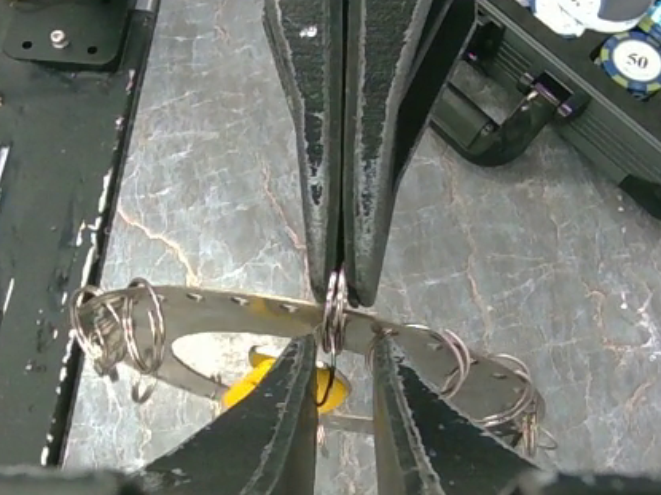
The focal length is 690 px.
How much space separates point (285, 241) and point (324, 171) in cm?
26.0

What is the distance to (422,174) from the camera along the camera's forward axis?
404mm

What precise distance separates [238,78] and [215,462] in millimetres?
376

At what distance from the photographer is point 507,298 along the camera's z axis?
0.37 metres

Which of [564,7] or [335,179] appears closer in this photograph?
[335,179]

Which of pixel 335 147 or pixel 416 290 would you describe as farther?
pixel 416 290

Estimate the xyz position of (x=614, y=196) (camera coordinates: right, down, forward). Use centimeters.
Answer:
(16.7, -3.0, 40.0)

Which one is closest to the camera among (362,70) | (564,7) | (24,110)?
(362,70)

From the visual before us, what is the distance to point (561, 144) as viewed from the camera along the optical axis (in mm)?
414

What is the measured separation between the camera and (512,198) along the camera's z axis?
399 millimetres

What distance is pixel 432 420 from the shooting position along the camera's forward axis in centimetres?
9.5

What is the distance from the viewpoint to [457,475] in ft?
0.25

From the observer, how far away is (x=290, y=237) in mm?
386

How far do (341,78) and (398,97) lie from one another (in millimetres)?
11

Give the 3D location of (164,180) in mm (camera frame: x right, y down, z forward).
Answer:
(-95, -38, 401)

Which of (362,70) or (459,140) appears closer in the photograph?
(362,70)

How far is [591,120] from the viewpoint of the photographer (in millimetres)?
370

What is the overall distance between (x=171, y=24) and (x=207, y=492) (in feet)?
1.39

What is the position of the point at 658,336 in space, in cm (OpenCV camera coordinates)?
(17.8, 4.8, 36.5)

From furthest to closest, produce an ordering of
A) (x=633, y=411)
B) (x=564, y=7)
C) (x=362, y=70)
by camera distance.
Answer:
(x=564, y=7) > (x=633, y=411) > (x=362, y=70)

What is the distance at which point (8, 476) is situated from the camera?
1.37 inches

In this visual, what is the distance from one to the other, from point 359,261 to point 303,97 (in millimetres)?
33
